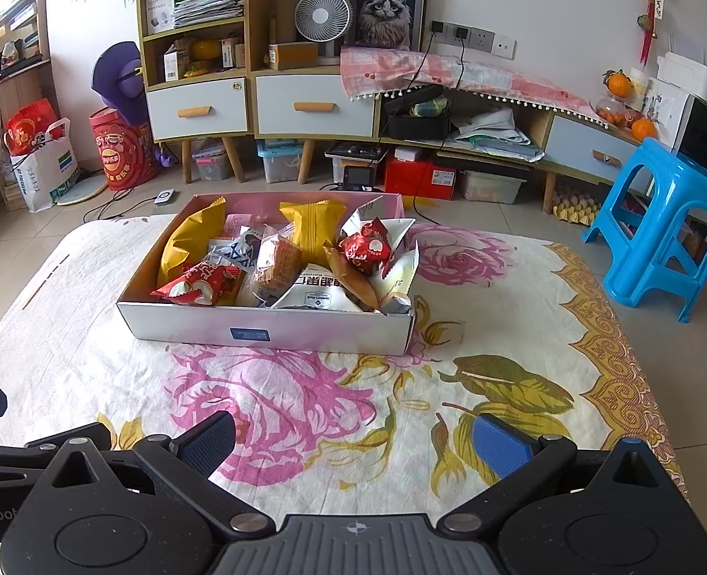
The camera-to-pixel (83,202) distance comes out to 121.6cm.
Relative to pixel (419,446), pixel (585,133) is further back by 70.2cm.
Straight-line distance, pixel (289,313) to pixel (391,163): 96.9cm.
